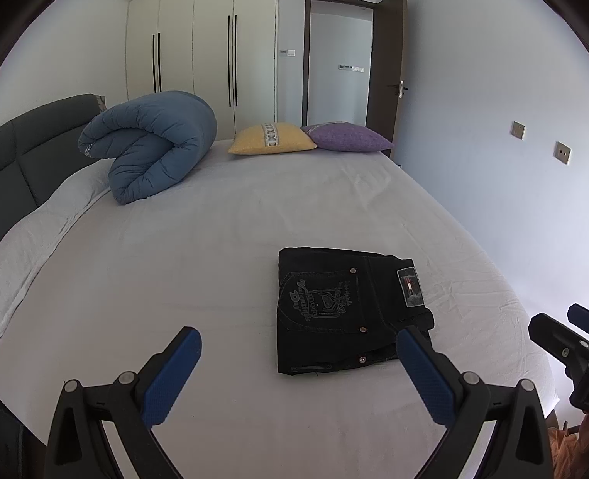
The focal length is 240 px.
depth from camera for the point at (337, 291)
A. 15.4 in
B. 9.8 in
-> A
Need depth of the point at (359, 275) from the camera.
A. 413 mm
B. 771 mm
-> A
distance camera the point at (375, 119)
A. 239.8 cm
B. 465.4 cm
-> A
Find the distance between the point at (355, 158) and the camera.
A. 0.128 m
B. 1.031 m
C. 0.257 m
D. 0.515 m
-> B
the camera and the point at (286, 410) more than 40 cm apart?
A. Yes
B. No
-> B
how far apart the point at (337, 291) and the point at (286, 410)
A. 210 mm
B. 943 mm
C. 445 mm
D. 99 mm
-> A
